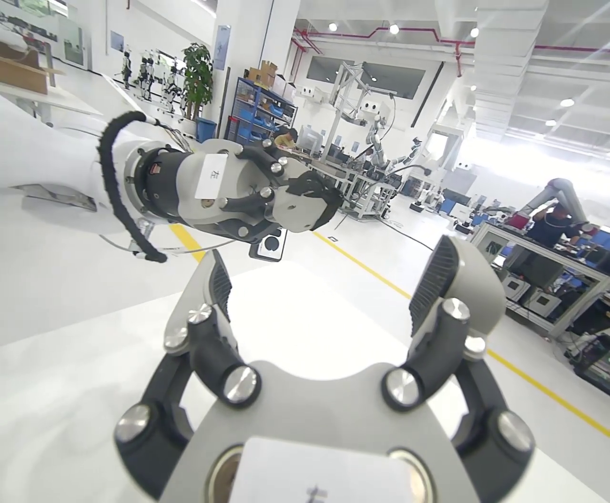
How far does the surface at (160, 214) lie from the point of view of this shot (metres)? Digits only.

0.18

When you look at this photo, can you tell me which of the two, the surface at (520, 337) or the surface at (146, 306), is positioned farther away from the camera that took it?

surface at (520, 337)

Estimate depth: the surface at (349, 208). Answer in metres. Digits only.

4.35

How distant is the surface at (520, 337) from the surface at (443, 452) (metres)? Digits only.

3.19

